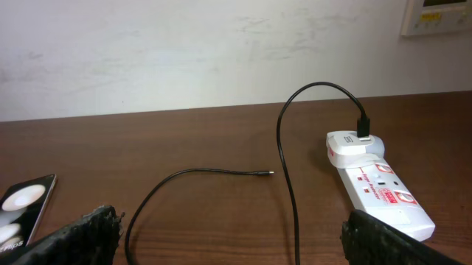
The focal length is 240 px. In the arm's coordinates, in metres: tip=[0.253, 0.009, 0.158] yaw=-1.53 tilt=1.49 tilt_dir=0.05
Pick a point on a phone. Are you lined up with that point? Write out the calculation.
Phone: at (26, 196)
Where the gripper would land if lowered vertically: below the picture
Offset right in the picture ≈ -0.353 m
Offset up in the picture ≈ 0.212 m
Picture right, in the arm's axes = (cos(yaw), sin(yaw)) = (cos(-1.53), sin(-1.53)) = (0.041, -0.999)
Picture up, in the arm's axes = (-sin(yaw), cos(yaw)) = (0.999, 0.041)
Move = offset right × picture right + offset up × picture up = -0.353 × (0.041, -0.999) + 0.212 × (0.999, 0.041) = (0.197, 0.361) m
New position = tip + move = (0.253, 0.009) + (0.197, 0.361) = (0.450, 0.370) m
Distance to move = √(0.197² + 0.361²) = 0.411 m
Lined up (within 0.02 m)? 0.411 ≥ 0.02, so no
